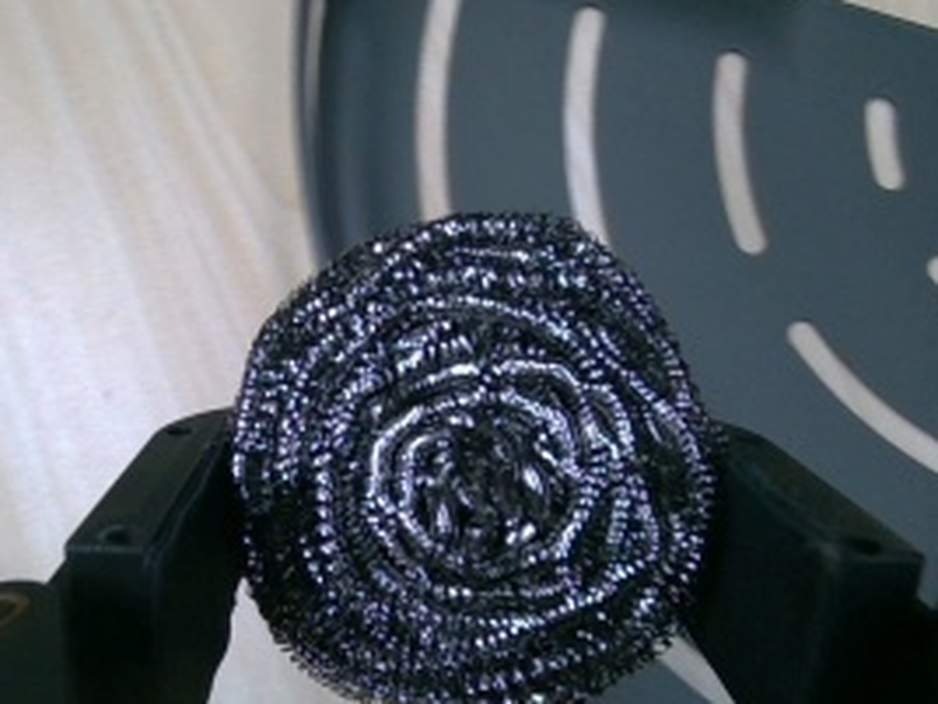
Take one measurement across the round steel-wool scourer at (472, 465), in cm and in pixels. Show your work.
Real size ≈ 4.6 cm
Edges: (236, 448), (711, 484)
Size in pixels = √((711 − 236)² + (484 − 448)²) = 476 px
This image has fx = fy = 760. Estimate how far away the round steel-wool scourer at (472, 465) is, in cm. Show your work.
Depth = focal length × real size / size in pixels = 760 × 4.6 / 476 = 7.3 cm
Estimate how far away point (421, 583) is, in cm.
6.7
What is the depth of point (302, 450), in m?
0.072
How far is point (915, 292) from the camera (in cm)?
19.4
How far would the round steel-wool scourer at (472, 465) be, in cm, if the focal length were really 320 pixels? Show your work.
Depth = focal length × real size / size in pixels = 320 × 4.6 / 476 = 3.1 cm
